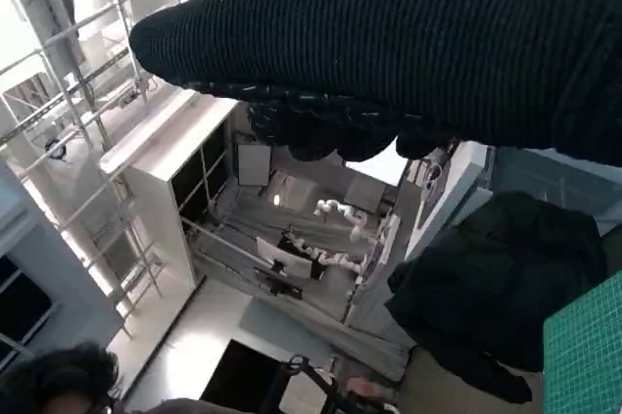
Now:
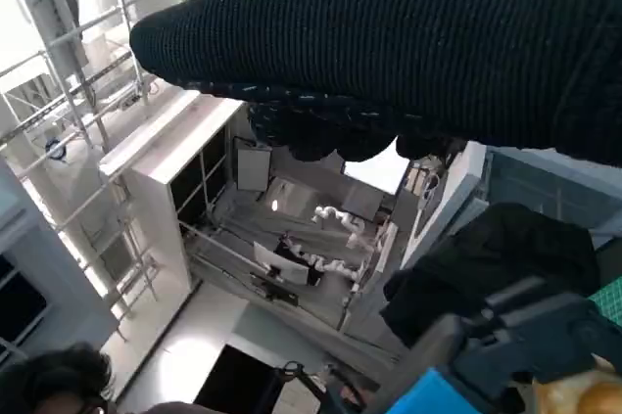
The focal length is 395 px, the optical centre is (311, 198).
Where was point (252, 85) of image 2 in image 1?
on the gripper
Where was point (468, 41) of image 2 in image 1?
on the gripper
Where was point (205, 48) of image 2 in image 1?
on the gripper
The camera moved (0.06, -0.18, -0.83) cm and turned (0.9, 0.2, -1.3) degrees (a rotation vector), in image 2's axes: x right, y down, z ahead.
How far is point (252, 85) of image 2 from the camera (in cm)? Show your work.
Match in image 1: it moves with the camera, so can't triangulate
Estimated depth ≈ 7.7 cm
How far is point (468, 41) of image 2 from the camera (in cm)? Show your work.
Match in image 1: it moves with the camera, so can't triangulate
Estimated depth ≈ 6.0 cm
